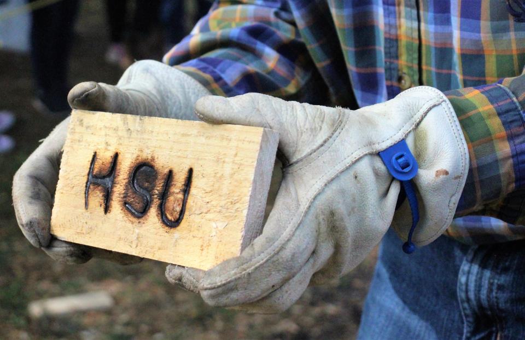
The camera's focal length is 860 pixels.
Which would measure longer end to end, the blue plastic buckle @ (405,176) or the glove finger @ (274,117)? Tell me briefly. The glove finger, in real size.
Please, the length of the glove cuff @ (434,167) in mm? Tell me briefly. Maybe 108 millimetres.
How long would the wooden block @ (162,187) be if I held it up to a ruler in mm? Tell me briefly. Maybe 155 millimetres.
